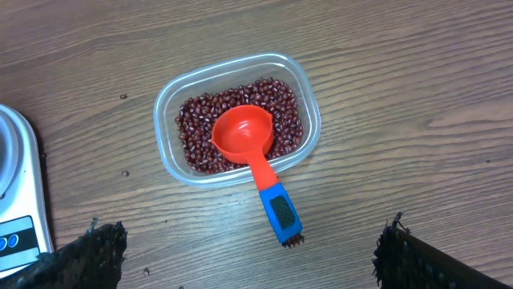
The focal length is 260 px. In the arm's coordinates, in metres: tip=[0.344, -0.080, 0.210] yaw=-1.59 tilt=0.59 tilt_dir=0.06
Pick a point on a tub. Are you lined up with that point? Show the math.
Tub: at (164, 132)
Spot straight below the gripper: (262, 208)
Error right in the picture: about -0.099 m
Error up in the picture: about 0.071 m
Picture right, in the arm's axes = (cos(yaw), sin(yaw)) = (cos(-1.59), sin(-1.59)) = (-0.019, -1.000)
Picture up, in the arm's axes = (-sin(yaw), cos(yaw)) = (1.000, -0.019)
Move = error right * picture right + error up * picture up = -0.099 * (-0.019, -1.000) + 0.071 * (1.000, -0.019) = (0.073, 0.098) m
Goal = tip + move = (0.344, -0.080) + (0.073, 0.098) = (0.417, 0.018) m
Distance to move = sqrt(0.073^2 + 0.098^2) = 0.122 m
Lined up (within 0.02 m)? 0.122 >= 0.02, so no
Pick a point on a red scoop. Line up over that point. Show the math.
Red scoop: at (243, 132)
Spot straight below the gripper: (262, 208)
Error right in the picture: about -0.023 m
Error up in the picture: about 0.078 m
Picture right, in the arm's axes = (cos(yaw), sin(yaw)) = (cos(-1.59), sin(-1.59)) = (-0.019, -1.000)
Picture up, in the arm's axes = (-sin(yaw), cos(yaw)) = (1.000, -0.019)
Move = error right * picture right + error up * picture up = -0.023 * (-0.019, -1.000) + 0.078 * (1.000, -0.019) = (0.078, 0.022) m
Goal = tip + move = (0.344, -0.080) + (0.078, 0.022) = (0.422, -0.058) m
Distance to move = sqrt(0.078^2 + 0.022^2) = 0.081 m
Lined up to begin with (within 0.02 m)? 0.081 >= 0.02, so no
